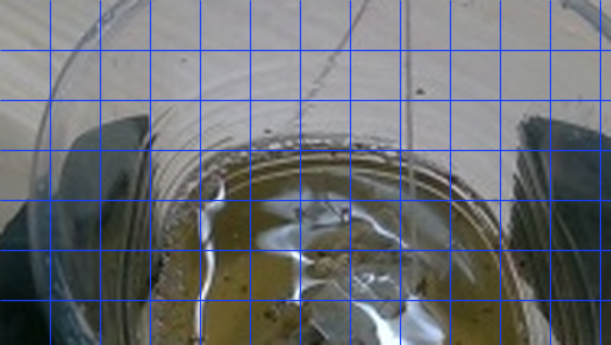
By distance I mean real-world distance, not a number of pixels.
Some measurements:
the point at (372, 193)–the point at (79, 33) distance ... 14.2 cm
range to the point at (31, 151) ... 21.6 cm
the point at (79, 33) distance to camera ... 24.4 cm
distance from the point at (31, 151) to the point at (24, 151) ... 0.2 cm
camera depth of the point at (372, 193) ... 15.2 cm
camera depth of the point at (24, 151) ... 21.6 cm
